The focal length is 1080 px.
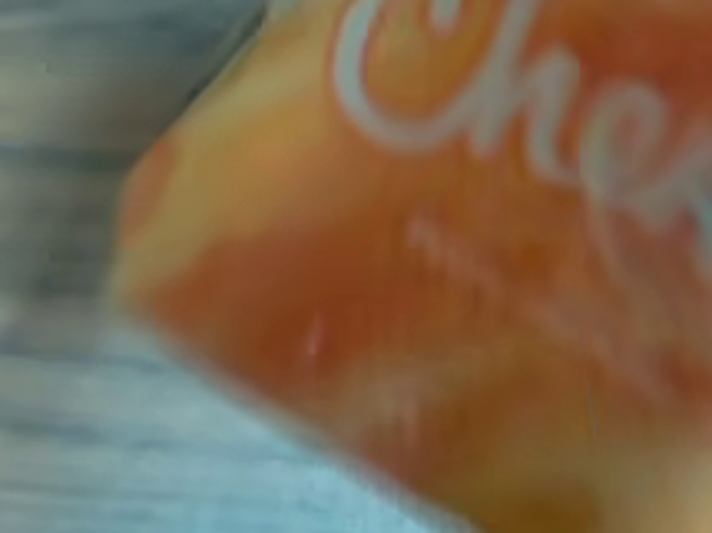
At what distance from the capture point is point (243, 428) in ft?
0.38

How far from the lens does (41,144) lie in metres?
0.10

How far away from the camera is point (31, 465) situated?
11.9 centimetres

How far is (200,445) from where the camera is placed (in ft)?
0.38

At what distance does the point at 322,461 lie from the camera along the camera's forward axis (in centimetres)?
11.6

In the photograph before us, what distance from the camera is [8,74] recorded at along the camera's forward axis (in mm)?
99
